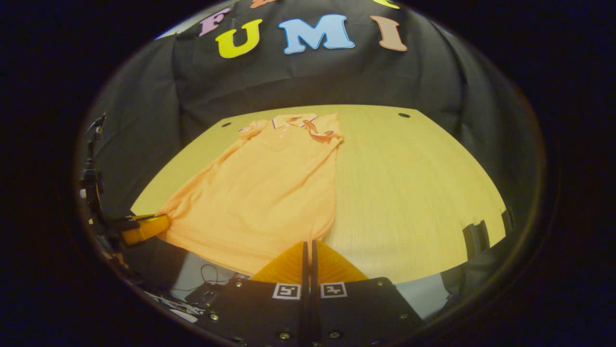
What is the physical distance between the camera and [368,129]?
0.428m

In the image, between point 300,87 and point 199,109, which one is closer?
point 300,87

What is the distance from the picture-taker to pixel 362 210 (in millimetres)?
227

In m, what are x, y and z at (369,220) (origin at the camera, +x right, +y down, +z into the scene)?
(0.092, 0.073, 0.213)

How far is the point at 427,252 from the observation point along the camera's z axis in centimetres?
14.9

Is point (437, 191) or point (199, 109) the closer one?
point (437, 191)

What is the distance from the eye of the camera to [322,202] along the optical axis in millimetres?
245

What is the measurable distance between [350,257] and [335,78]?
770 millimetres

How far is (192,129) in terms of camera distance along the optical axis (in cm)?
84.4

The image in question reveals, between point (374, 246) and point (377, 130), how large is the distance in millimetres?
378

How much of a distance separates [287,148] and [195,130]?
0.963 meters

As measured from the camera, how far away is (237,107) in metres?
0.735

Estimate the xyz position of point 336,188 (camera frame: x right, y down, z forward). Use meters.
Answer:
(0.049, 0.022, 0.269)

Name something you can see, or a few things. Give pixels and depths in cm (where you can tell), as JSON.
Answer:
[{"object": "black clamp", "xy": [476, 235]}, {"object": "shirt", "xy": [264, 192], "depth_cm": 27.5}]

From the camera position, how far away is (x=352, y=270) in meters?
0.089

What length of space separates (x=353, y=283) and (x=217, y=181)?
345 mm

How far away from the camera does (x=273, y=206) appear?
24.8 cm
